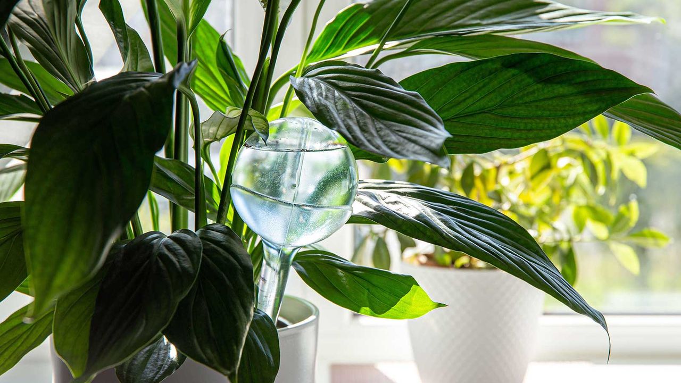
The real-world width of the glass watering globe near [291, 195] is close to 7.7 centimeters.
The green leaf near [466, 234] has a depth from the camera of 51.6 centimeters.
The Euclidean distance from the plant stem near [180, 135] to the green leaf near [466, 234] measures 23.8 centimeters.
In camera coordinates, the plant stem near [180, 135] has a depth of 61.9 centimeters.
